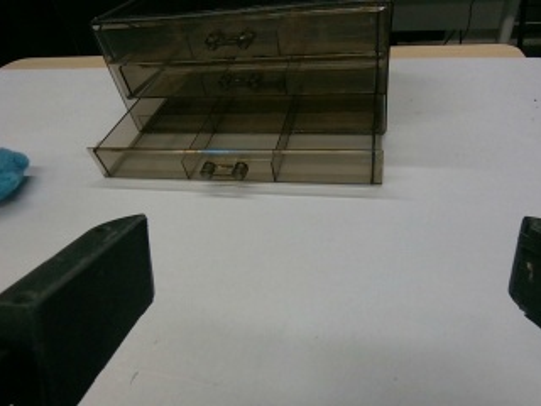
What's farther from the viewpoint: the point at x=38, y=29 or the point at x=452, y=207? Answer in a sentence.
Between the point at x=452, y=207 and the point at x=38, y=29, the one that lies farther from the camera is the point at x=38, y=29.
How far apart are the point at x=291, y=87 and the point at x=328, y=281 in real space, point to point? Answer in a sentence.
A straight line from the point at x=291, y=87 to the point at x=328, y=281 would be 166 millimetres long.
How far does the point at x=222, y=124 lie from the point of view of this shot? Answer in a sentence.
The picture puts the point at x=222, y=124 at a depth of 339 millimetres.
